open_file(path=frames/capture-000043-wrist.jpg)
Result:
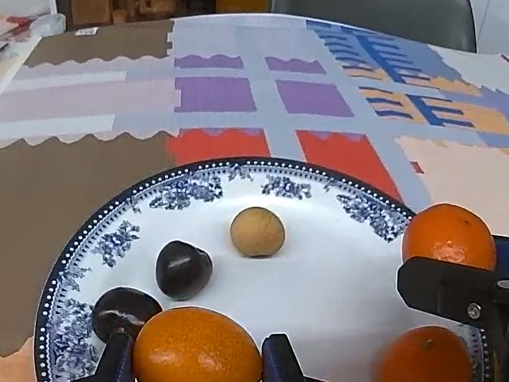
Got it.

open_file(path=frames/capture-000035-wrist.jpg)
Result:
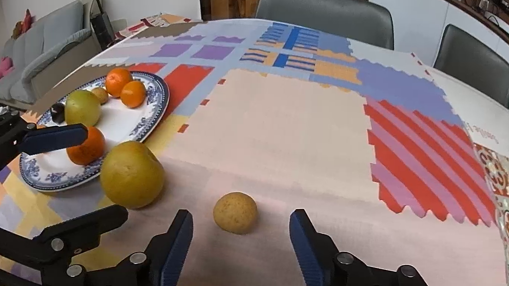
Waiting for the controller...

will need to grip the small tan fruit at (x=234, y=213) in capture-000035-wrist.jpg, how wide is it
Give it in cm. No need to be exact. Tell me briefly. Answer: Roughly 3 cm.
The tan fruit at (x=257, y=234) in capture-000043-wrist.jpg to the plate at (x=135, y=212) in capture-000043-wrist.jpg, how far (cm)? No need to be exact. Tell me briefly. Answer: It's about 7 cm.
